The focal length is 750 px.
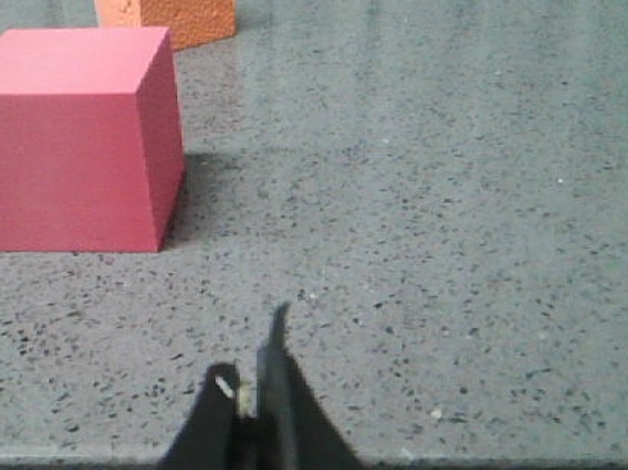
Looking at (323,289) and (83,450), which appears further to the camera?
(323,289)

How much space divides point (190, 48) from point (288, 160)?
15.0cm

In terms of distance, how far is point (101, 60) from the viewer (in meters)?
0.24

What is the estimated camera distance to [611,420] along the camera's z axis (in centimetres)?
19.6

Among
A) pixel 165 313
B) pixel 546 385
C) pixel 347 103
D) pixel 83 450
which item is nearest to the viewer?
pixel 83 450

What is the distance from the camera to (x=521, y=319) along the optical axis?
22.7cm

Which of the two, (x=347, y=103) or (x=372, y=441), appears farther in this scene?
(x=347, y=103)

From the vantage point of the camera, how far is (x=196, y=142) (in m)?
0.32

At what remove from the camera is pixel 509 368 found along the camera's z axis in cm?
21.1

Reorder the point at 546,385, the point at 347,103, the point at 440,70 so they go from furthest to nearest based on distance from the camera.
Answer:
the point at 440,70 > the point at 347,103 > the point at 546,385

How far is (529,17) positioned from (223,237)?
27.6 centimetres

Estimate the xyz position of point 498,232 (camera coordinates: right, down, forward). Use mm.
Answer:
(63, -1, 265)

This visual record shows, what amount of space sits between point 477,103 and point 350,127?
0.06 metres

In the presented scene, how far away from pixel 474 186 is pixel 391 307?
80 millimetres

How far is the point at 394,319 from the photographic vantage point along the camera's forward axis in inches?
8.94

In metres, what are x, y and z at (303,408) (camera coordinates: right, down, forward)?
(-0.001, 0.022, 0.096)

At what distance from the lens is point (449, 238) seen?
0.861ft

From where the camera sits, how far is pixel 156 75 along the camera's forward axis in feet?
0.82

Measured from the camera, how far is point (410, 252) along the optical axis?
0.839 feet

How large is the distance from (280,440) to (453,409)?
11.8 centimetres

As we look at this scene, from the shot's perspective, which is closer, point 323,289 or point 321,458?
point 321,458

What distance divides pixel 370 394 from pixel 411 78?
216mm

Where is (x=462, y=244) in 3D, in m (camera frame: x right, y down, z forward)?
(0.049, 0.003, 0.259)
